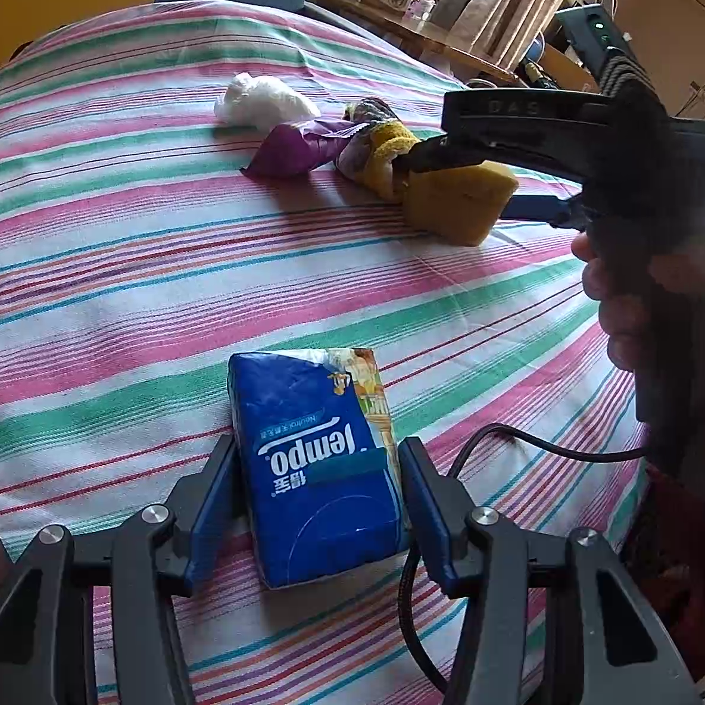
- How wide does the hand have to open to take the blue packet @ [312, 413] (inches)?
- 1.8 in
